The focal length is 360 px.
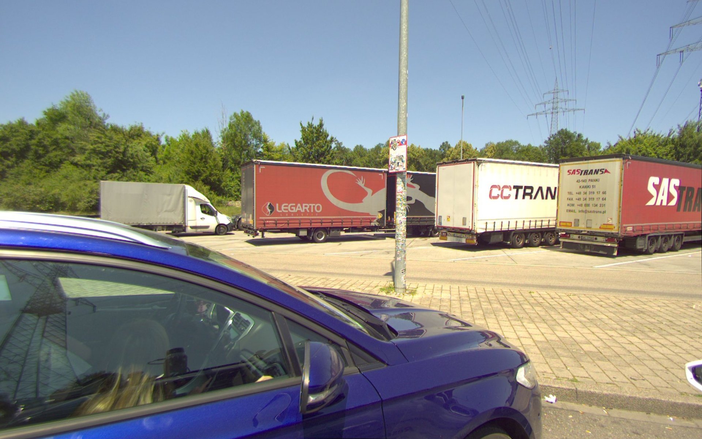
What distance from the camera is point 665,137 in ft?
120

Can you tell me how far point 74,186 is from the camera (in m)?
28.3

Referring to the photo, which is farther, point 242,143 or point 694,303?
point 242,143

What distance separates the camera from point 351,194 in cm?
2008

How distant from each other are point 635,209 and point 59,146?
56.0 meters

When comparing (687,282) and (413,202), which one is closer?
(687,282)

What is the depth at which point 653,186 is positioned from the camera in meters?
15.7

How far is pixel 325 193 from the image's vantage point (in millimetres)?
19206

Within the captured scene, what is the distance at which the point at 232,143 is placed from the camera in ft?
136

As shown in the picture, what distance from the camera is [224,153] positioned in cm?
4155

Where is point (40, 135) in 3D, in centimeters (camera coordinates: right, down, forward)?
(-3352, -887, 3849)

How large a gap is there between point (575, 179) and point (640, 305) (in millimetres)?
11404

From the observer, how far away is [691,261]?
13.2 m

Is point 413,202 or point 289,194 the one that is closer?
point 289,194

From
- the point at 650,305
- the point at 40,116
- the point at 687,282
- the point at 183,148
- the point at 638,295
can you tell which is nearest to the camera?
the point at 650,305

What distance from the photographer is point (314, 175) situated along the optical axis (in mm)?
18862

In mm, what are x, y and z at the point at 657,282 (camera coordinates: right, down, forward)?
(7378, 1412, 8744)

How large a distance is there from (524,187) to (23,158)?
4527 cm

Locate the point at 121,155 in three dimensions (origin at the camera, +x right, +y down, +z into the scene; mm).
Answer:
(-23386, -6437, 36300)

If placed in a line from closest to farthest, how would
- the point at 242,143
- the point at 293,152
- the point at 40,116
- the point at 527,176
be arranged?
the point at 527,176 → the point at 242,143 → the point at 293,152 → the point at 40,116

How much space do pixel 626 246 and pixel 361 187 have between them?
529 inches

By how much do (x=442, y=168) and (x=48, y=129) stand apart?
157 ft

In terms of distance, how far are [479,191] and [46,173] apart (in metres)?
44.9
